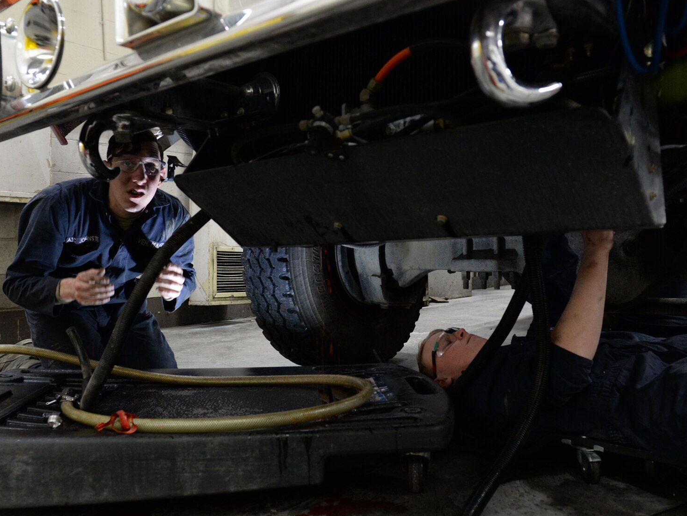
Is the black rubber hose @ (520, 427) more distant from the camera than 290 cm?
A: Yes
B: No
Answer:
B
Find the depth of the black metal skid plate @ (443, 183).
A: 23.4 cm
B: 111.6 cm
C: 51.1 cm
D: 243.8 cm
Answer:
B
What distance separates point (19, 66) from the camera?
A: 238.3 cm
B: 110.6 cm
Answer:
B
